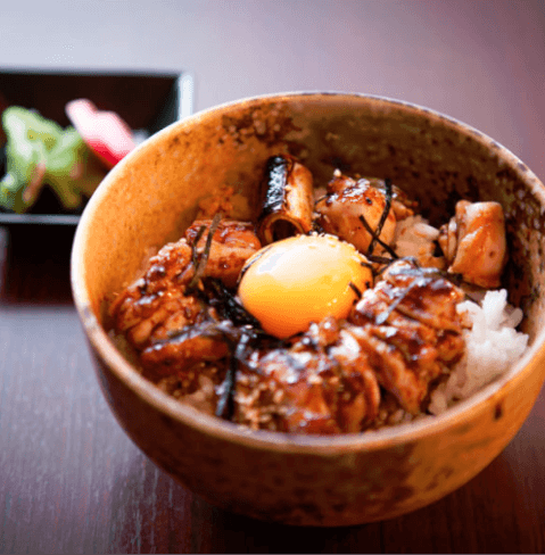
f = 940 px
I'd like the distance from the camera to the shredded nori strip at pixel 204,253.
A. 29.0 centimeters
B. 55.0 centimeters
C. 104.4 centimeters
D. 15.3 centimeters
A
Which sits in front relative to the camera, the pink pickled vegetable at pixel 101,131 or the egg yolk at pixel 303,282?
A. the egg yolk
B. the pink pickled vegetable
A
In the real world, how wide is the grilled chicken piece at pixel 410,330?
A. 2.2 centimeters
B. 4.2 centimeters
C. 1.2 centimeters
B
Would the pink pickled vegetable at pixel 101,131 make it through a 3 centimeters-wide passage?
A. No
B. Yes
B
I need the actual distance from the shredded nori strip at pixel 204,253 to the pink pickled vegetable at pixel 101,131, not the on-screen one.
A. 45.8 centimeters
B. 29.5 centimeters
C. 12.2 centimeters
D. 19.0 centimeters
C
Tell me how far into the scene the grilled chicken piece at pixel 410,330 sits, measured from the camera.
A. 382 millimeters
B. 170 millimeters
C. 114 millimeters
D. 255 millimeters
D
